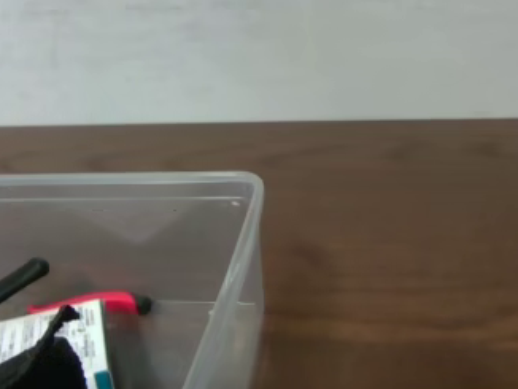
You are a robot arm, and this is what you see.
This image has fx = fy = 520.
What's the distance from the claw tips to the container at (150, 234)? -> Close to 10.4 in.
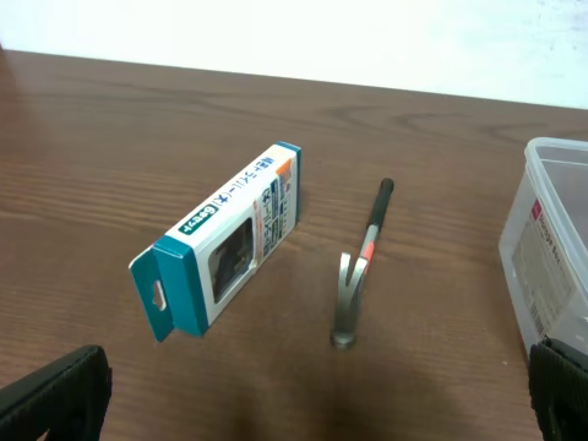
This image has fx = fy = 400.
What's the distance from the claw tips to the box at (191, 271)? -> Close to 5.9 in.
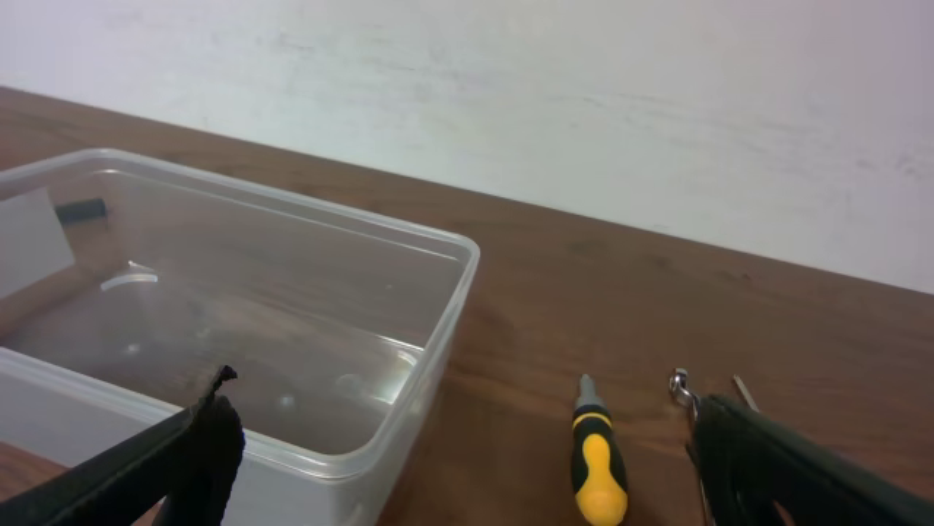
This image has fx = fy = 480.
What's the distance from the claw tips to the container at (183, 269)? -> Close to 14.5 in.
